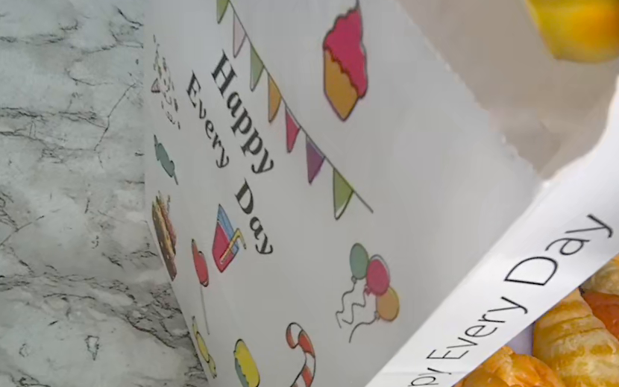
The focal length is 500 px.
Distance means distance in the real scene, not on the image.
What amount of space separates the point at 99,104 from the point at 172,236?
17.8 centimetres

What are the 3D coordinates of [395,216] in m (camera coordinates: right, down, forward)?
(0.023, 0.006, 0.132)

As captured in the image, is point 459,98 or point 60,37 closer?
point 459,98

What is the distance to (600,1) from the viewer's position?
0.112 metres

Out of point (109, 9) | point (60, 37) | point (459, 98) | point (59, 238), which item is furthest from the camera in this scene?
point (109, 9)

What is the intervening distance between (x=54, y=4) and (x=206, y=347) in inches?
14.01

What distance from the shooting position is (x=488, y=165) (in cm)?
10.7

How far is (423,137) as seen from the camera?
120 mm

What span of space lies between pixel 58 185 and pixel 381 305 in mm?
319

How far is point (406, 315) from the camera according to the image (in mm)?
136

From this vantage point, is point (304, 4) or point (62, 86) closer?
point (304, 4)

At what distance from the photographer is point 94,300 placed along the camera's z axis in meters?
0.338

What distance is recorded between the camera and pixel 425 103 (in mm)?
117

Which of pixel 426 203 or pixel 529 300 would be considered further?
pixel 529 300

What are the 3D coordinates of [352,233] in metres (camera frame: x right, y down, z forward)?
(0.013, 0.012, 0.148)

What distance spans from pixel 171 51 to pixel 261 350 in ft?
0.432

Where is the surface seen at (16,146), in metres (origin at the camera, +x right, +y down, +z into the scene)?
(-0.214, -0.027, 0.399)

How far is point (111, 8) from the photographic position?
1.709 ft

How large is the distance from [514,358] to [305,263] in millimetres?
250

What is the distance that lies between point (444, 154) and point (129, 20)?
46.6 cm

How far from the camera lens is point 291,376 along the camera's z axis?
0.651ft

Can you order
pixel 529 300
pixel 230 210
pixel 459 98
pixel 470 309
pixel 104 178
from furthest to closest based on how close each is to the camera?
pixel 104 178
pixel 230 210
pixel 529 300
pixel 470 309
pixel 459 98

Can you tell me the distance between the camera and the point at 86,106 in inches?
17.33
